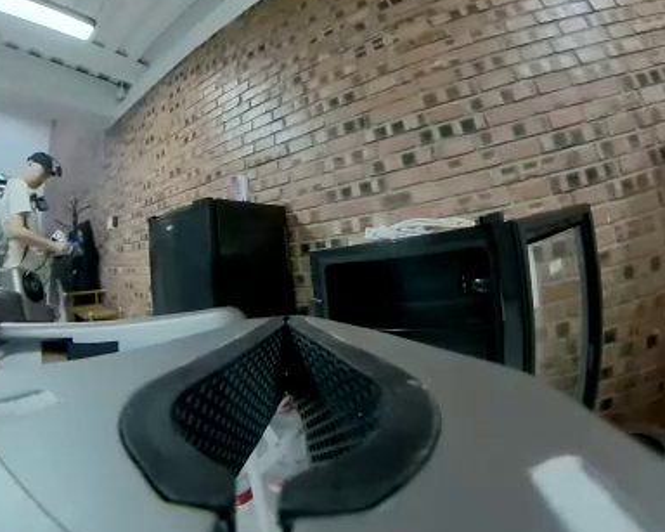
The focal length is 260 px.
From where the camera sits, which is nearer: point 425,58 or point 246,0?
point 425,58

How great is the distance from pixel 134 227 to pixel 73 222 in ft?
4.65

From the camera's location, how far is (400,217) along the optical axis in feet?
2.84

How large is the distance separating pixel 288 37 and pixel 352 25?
34.3 cm

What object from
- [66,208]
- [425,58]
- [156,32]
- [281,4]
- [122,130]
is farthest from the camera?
[66,208]

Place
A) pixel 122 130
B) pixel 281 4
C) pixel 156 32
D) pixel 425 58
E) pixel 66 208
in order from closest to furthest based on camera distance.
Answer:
pixel 425 58 → pixel 281 4 → pixel 156 32 → pixel 122 130 → pixel 66 208

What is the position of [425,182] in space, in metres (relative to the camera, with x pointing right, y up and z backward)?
(0.309, 0.256, -0.815)

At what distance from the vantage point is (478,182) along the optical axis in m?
0.75

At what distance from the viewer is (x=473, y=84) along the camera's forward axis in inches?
27.07

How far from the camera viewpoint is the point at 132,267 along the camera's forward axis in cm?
171.4

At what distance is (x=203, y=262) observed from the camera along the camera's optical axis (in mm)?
713

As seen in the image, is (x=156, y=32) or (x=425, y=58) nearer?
(x=425, y=58)

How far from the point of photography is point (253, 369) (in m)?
0.09

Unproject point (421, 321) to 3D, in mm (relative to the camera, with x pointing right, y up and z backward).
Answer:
(260, -167, -792)

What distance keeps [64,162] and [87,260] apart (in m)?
1.90

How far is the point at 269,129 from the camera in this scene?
1.03m

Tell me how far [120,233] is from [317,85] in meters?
2.04

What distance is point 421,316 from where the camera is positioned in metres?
0.79

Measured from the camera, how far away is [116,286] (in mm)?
1884

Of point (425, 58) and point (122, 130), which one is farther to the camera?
point (122, 130)

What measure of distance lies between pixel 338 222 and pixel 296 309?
38.7cm

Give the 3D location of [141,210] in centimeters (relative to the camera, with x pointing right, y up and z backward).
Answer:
(-141.3, 34.1, -159.1)

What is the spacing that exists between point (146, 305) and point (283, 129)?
1598mm
